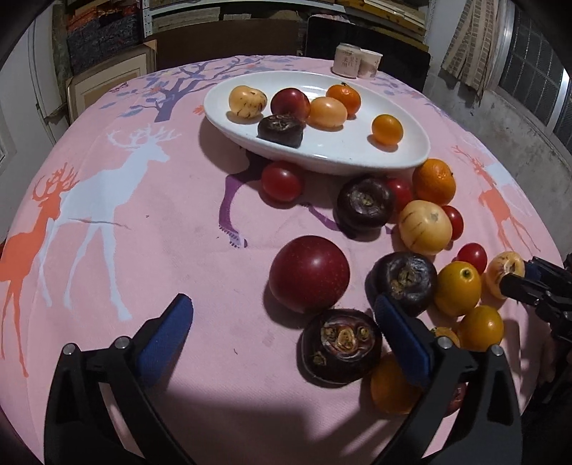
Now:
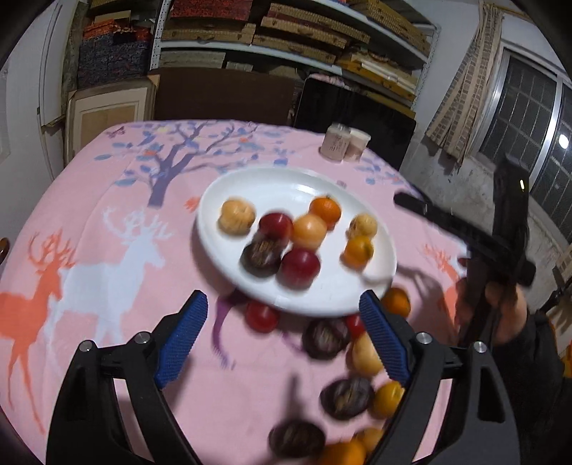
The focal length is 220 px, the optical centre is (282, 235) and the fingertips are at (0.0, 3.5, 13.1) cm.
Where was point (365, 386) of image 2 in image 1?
[425, 264]
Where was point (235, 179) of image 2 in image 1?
[242, 80]
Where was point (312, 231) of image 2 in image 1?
[332, 109]
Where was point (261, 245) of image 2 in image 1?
[276, 117]
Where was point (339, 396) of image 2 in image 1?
[393, 281]
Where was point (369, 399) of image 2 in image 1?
[432, 281]
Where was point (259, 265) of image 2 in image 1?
[279, 130]
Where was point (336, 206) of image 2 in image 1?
[355, 92]
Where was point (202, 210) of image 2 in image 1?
[209, 103]
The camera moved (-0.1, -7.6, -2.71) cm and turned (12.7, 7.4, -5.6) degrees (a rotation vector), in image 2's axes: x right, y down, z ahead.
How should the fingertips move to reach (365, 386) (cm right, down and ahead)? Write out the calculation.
Same point in image 1: (425, 264)
Lens distortion: too large to triangulate
Estimated depth ≈ 14.4 cm
Right of the camera ≈ 7.1 cm
Down from the camera ≈ 12.7 cm
Offset = (right, down, depth) − fingertips = (7.1, 12.7, 14.4) − (0.0, 3.5, 13.1) = (7.1, 9.2, 1.3) cm
Between the fingers? no
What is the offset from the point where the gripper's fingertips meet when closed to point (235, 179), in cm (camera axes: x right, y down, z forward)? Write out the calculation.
Same point in image 1: (242, 80)
Lens distortion: too large to triangulate
Estimated depth ≈ 30.0 cm
Right of the camera ≈ -6.7 cm
Down from the camera ≈ -8.0 cm
Offset = (right, down, depth) − fingertips = (-6.7, -8.0, 30.0) − (0.0, 3.5, 13.1) = (-6.7, -11.5, 16.9) cm
Between the fingers? no
